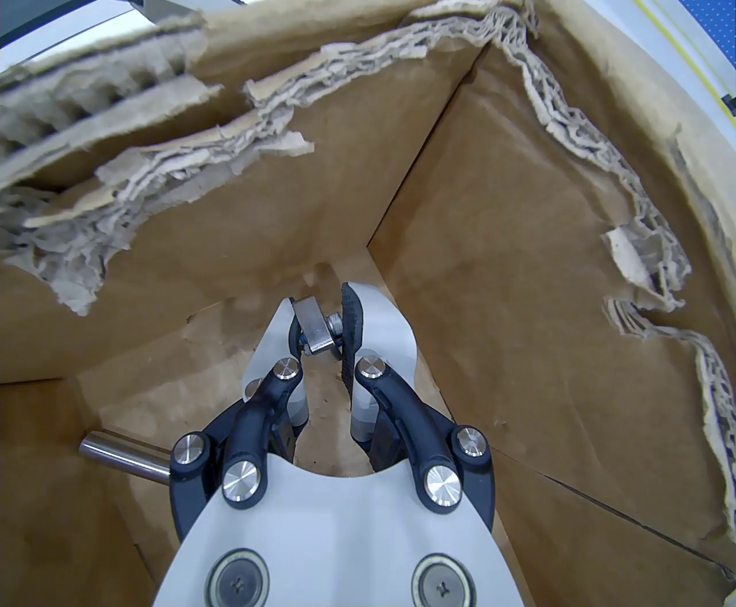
Seen from the camera, the thin metal rod at column 123, row 456 lies at a depth of seven inches.
Measured from the camera, the closer of the spot at pixel column 130, row 16 and the spot at pixel column 521, row 569 is the spot at pixel column 521, row 569.
The distance from the camera to the spot at pixel column 215, row 327 comes out to seven inches.
Along the camera's viewing axis, the spot at pixel column 90, row 552 is six inches out.
As the crow flies, the spot at pixel column 355, row 468 to the spot at pixel column 521, row 569 is five inches.
The distance between the lens and the spot at pixel column 127, row 475 is seven inches.
The direct distance between the spot at pixel column 215, row 327 and the spot at pixel column 127, row 475 works out to four inches.
Judging by eye, the spot at pixel column 355, row 468 is seven inches from the camera.
